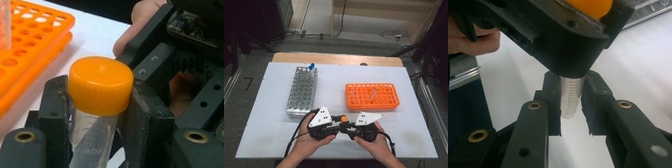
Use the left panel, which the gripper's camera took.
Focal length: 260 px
How far do you reckon the surface at x=174, y=64 is from the tube at x=92, y=147? (in centimeters) A rough figure will do. Return JSON. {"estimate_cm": 7}
Guess how far the tube at x=92, y=147 is from the lens. (in centimeters) A rough figure will do. Return JSON. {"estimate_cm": 9}
What distance separates the orange cap at x=101, y=86 from the camera? (in centimeters) A rough figure will do. Return JSON. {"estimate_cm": 9}
The surface at x=149, y=108 and the surface at x=97, y=35: which one is nearer to the camera? Return JSON. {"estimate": "surface at x=149, y=108"}
